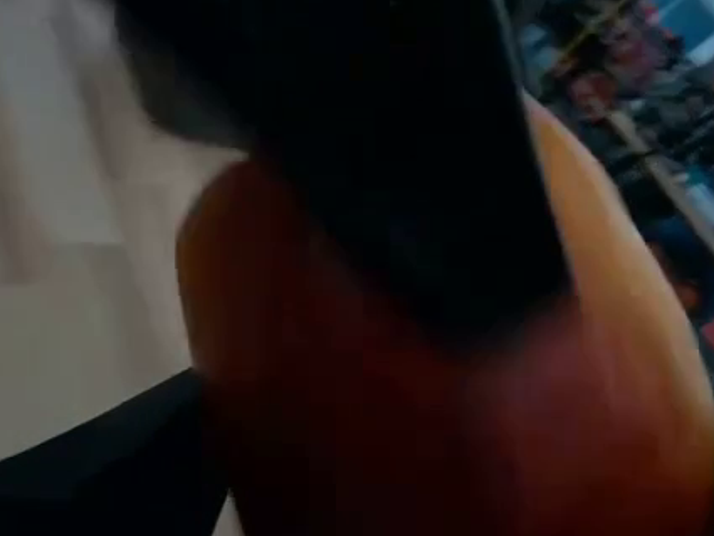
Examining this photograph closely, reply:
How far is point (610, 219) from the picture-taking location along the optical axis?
6.6cm

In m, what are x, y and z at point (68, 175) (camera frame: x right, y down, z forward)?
(-0.175, -0.056, 0.345)

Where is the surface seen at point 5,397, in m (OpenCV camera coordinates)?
(-0.155, 0.058, 0.250)

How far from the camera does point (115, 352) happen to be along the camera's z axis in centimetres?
29.4

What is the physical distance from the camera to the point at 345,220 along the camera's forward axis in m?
0.058

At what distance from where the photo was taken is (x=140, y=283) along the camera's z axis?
330 millimetres

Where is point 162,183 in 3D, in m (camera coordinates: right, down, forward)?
(-0.134, -0.058, 0.390)

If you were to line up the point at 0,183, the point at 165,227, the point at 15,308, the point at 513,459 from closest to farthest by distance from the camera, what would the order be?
the point at 513,459 → the point at 15,308 → the point at 0,183 → the point at 165,227

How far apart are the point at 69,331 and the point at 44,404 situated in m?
0.041

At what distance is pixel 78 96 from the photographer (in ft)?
1.280

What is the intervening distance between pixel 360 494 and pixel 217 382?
0.024m

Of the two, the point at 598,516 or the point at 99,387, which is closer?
the point at 598,516

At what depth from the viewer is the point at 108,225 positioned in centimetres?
34.1

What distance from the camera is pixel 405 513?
2.50 inches

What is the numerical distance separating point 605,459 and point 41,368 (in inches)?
10.76

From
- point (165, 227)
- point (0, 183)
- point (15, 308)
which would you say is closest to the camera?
point (15, 308)

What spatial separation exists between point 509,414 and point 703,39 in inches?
149.79

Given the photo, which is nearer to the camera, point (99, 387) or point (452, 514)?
point (452, 514)

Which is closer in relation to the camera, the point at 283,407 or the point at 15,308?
the point at 283,407

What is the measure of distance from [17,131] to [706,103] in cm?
324.1

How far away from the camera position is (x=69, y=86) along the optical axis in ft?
1.280

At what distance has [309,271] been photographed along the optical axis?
61mm
